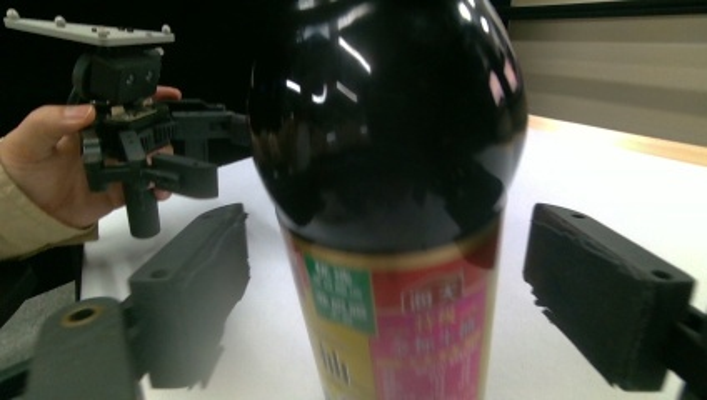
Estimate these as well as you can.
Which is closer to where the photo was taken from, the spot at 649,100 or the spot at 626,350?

the spot at 626,350

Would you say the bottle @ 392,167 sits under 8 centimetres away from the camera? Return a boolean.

true

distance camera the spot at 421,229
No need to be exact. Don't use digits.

six centimetres

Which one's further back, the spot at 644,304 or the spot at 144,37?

the spot at 144,37

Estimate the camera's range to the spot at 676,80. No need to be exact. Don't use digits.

one hundred twelve centimetres

